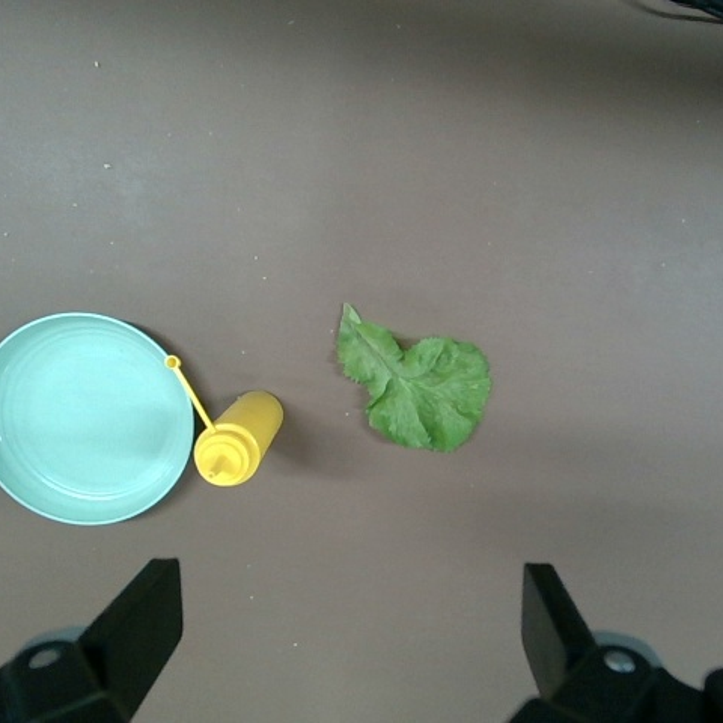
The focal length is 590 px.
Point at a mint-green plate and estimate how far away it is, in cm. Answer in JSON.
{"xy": [82, 414], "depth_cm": 54.9}
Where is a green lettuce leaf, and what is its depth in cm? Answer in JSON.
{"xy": [430, 387], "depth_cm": 56.1}
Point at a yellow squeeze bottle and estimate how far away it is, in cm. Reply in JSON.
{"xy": [232, 445], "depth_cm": 41.0}
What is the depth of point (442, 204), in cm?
54.7
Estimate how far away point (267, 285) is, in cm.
54.8
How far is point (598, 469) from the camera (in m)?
0.587
